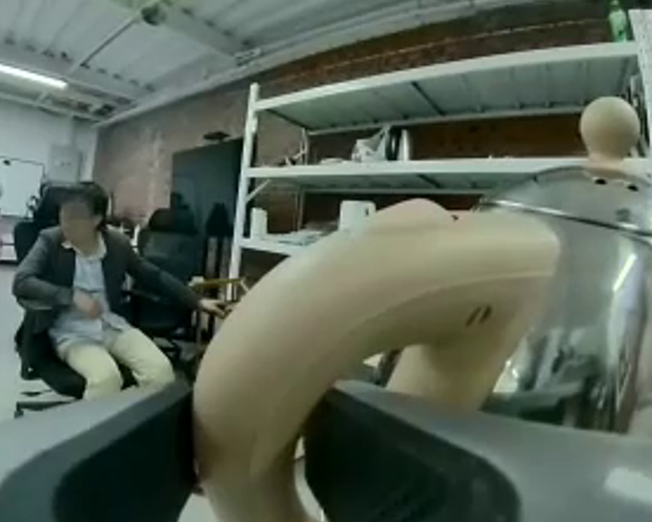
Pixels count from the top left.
Tell me the distance between the camera and pixel 201,124. (in metres) Return JSON. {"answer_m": 3.15}
distance camera pixel 173,178
(in metres) Return JSON. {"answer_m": 2.69}
From the camera, how far is pixel 235,180 in metres? Return JSON. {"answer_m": 2.28}
Please compute the straight-line distance between pixel 490,100 and pixel 464,171. (in metres) Return JSON. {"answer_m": 0.58}
What is the Euclidean distance between pixel 201,124 and pixel 112,107 in metres? Return JSON. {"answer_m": 2.03}
